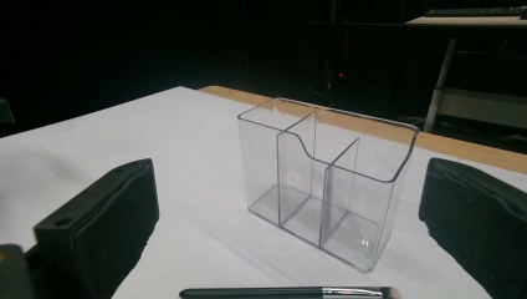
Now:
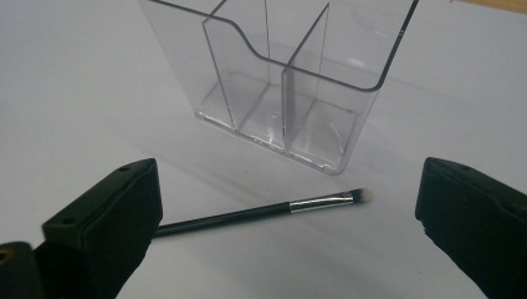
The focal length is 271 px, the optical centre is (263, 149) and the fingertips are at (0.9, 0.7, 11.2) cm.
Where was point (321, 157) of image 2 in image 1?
[352, 256]
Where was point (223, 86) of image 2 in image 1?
[278, 185]
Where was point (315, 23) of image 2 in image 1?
[349, 147]
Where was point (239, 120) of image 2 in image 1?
[283, 218]
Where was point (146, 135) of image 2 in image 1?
[205, 219]
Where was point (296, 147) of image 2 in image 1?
[330, 245]
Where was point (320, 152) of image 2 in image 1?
[351, 252]
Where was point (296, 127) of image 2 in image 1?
[331, 229]
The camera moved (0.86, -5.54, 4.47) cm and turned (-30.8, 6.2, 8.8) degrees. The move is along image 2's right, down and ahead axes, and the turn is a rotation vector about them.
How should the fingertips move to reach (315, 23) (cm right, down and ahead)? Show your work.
Match in image 1: (349, 147)
Lens distortion: small
Corrected for the turn = (349, 147) rotated by (30.8, -6.2, -8.8) degrees = (315, -26)
Shift in y = -26 − 23 = -49 px
Pixels from centre = -26 − 149 = -175 px
Depth = (focal length × move down − pixels from centre × move ahead) / shift = (271 × (-5.54) − (-175) × 4.47) / (-49) = (-1501.34 − (-782.25)) / (-49) = -719.09 / (-49) = 14.7 cm
Right of the camera = (x − centre x) × depth / focal length = (315 − 263) × 14.7 / 271 = 2.8 cm
Down from the camera = (y − centre y) × depth / focal length = (23 − 149) × 14.7 / 271 = -6.8 cm
Offset = (right, down, depth) − fingertips = (2.8, -6.8, 14.7) − (0.9, 0.7, 11.2) = (1.9, -7.5, 3.5) cm
Between the fingers? no
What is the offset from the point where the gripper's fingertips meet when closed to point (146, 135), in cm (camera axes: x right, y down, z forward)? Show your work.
Match in image 1: (205, 219)
Lens distortion: small
Corrected for the turn = (205, 219) rotated by (30.8, -6.2, -8.8) degrees = (173, 81)
Shift in y = 81 − 135 = -54 px
Pixels from centre = 81 − 149 = -68 px
Depth = (focal length × move down − pixels from centre × move ahead) / shift = (271 × (-5.54) − (-68) × 4.47) / (-54) = (-1501.34 − (-303.96)) / (-54) = -1197.38 / (-54) = 22.2 cm
Right of the camera = (x − centre x) × depth / focal length = (146 − 263) × 22.2 / 271 = -9.6 cm
Down from the camera = (y − centre y) × depth / focal length = (135 − 149) × 22.2 / 271 = -1.1 cm
Offset = (right, down, depth) − fingertips = (-9.6, -1.1, 22.2) − (0.9, 0.7, 11.2) = (-10.5, -1.8, 11.0) cm
Between the fingers? no
